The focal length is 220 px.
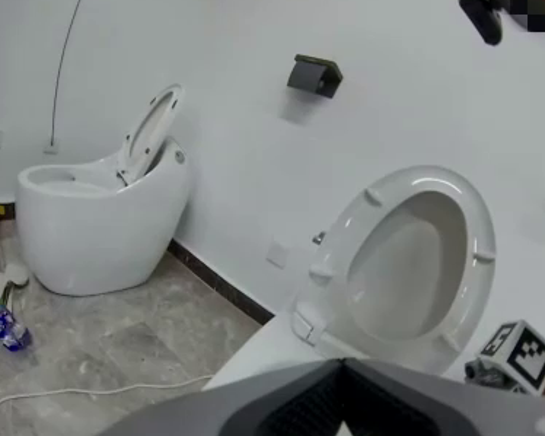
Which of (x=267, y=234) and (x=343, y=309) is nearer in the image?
(x=343, y=309)

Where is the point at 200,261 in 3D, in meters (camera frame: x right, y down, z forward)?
(-0.384, 0.220, 1.169)

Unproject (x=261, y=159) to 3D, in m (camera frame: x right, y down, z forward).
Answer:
(-0.051, -0.249, 0.967)

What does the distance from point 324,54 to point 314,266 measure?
35.29 inches

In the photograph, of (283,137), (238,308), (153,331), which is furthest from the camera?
(238,308)

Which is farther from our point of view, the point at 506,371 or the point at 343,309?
the point at 343,309

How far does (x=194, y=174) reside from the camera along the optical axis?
1.193 metres

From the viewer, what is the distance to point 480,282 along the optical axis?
0.924ft

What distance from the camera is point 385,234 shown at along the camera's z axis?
41.5 cm

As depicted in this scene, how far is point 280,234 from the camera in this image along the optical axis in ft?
2.992

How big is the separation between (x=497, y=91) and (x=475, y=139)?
0.734ft

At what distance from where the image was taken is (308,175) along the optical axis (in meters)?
0.852

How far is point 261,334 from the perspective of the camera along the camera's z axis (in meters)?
0.386

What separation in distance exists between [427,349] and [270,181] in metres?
0.812

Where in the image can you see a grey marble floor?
[83,352]

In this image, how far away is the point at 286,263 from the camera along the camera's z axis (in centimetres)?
89.7

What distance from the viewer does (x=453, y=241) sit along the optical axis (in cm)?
34.2

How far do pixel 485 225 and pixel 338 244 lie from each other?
30.6cm
